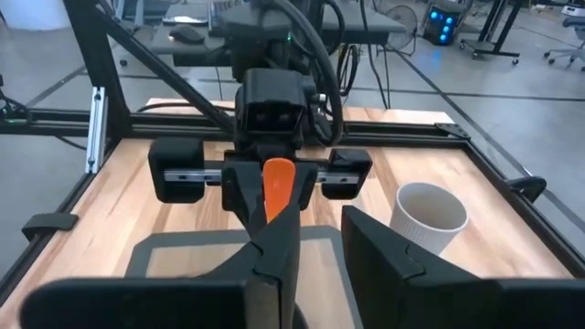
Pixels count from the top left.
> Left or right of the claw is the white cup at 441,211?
Right
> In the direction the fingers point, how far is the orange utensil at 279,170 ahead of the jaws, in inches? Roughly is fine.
Roughly 4 in
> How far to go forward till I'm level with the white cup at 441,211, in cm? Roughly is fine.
Roughly 23 cm
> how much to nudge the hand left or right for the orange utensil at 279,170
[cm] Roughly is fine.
2 cm left
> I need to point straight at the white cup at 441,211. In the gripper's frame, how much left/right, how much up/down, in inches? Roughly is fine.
7 in right and 5 in down
